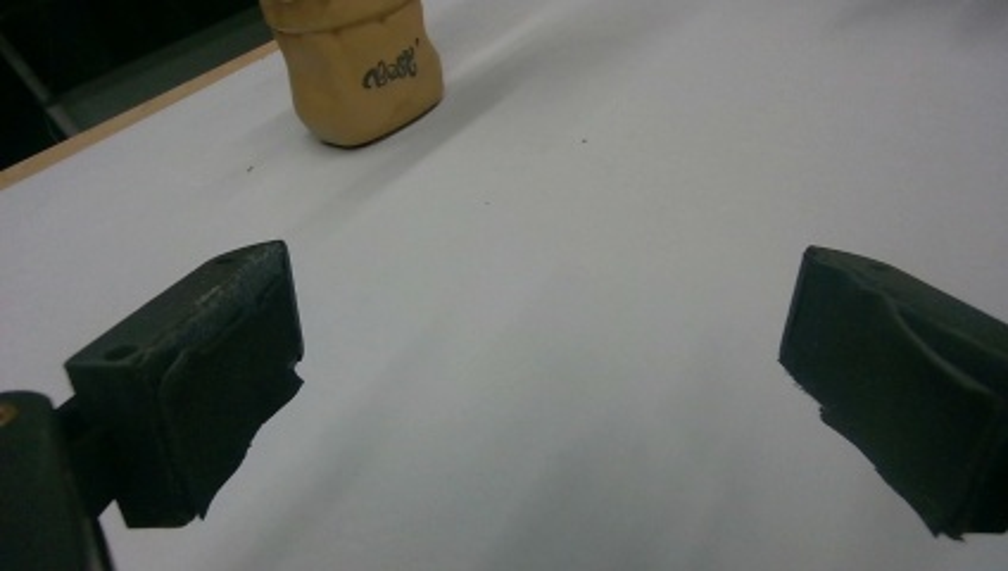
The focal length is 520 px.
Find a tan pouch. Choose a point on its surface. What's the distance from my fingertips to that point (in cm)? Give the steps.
Where the fingertips would meet: at (550, 314), depth ≈ 11.2 cm
Tan pouch: at (362, 60), depth ≈ 24.8 cm
Ahead = object depth − fingertip depth = 24.8 − 11.2 = 13.6 cm
Right of the fingertips ≈ -7.8 cm
Down from the fingertips ≈ -11.5 cm
Distance = √(ahead² + right² + down²) = √(13.6² + (-7.8)² + (-11.5)²) = 19.4 cm
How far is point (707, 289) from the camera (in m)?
0.171
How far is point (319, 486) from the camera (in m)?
0.143
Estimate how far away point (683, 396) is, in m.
0.145
